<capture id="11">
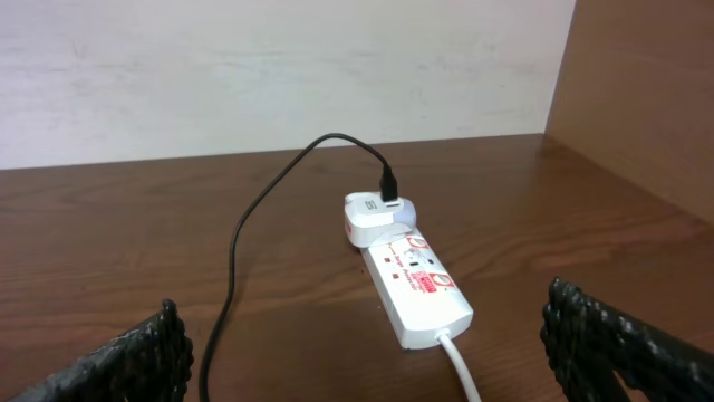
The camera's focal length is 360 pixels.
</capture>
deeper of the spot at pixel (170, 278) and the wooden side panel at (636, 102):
the wooden side panel at (636, 102)
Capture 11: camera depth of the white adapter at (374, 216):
345 millimetres
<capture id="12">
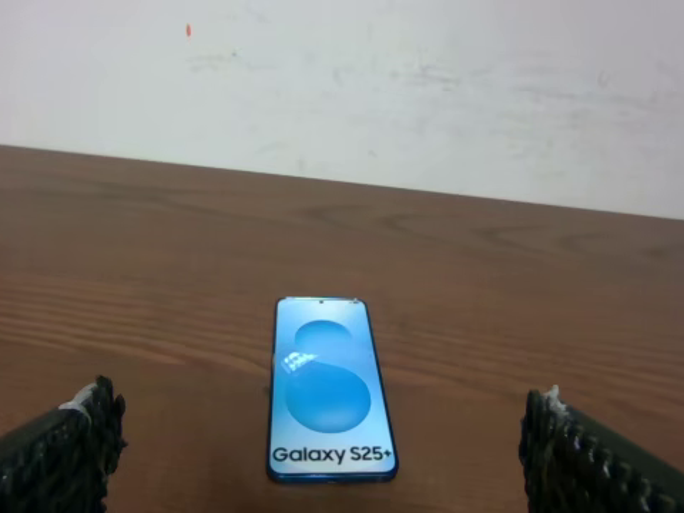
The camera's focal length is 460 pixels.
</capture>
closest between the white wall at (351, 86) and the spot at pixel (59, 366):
the spot at pixel (59, 366)
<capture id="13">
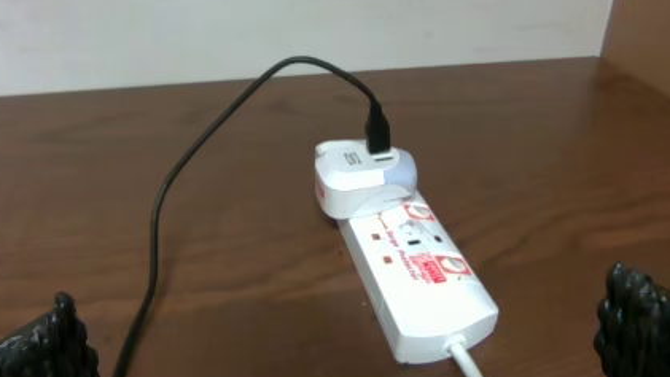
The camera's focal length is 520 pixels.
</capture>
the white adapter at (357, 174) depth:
345 millimetres
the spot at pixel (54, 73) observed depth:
554 millimetres
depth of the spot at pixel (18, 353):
78 millimetres
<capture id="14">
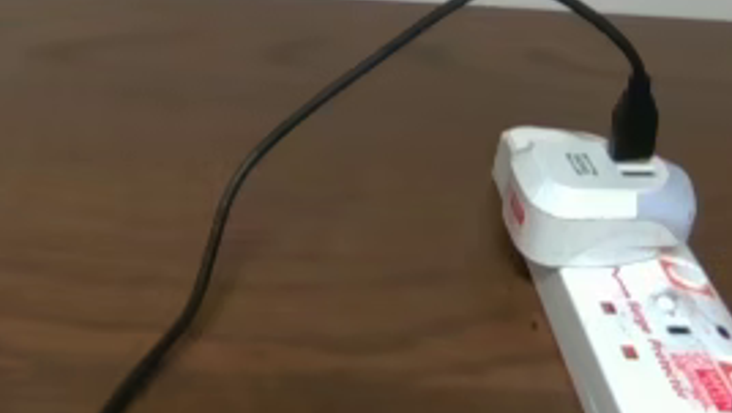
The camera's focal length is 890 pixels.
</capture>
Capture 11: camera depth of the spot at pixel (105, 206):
450 millimetres
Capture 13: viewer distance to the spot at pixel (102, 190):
416 millimetres
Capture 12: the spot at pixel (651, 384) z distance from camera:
354 millimetres
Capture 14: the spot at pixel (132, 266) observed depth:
369 millimetres
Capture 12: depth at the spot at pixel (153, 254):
428 millimetres
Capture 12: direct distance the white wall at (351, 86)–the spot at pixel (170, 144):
248 millimetres
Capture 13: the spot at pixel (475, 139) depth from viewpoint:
505 millimetres
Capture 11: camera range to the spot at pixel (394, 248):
348 millimetres
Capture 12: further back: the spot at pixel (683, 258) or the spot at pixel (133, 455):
the spot at pixel (683, 258)
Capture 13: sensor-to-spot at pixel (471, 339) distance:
293 millimetres
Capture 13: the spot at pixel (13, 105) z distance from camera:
534 millimetres
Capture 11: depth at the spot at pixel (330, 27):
537 millimetres
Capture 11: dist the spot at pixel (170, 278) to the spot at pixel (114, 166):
302 millimetres
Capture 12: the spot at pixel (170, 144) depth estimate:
601 millimetres
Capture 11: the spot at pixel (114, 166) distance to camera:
545 millimetres
